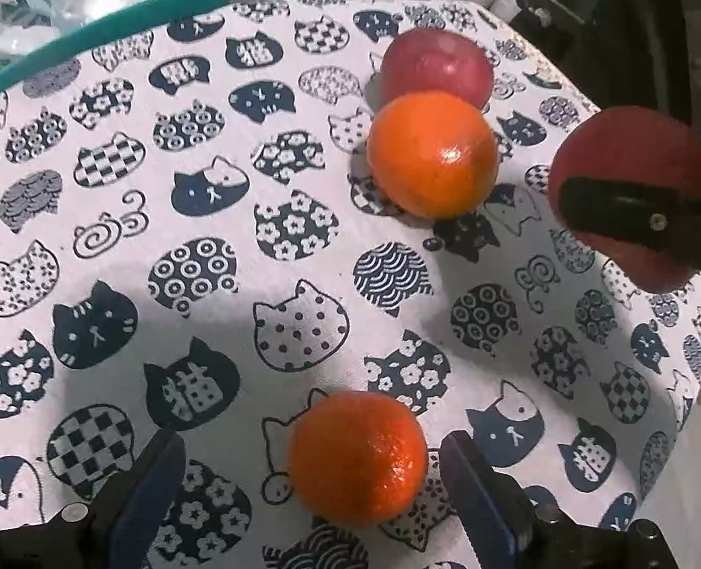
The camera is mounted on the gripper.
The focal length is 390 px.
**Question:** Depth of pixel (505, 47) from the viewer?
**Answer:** I'd say 30 cm.

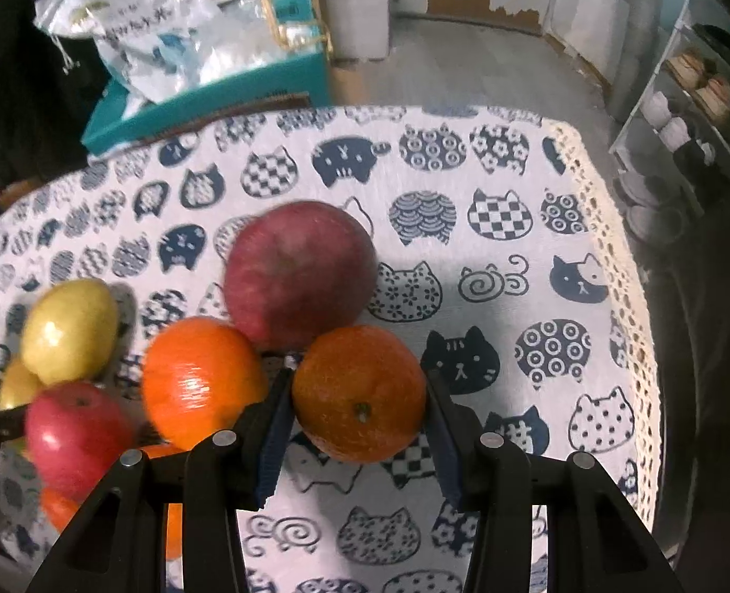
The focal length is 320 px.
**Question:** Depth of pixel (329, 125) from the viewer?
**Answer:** I'd say 19 cm.

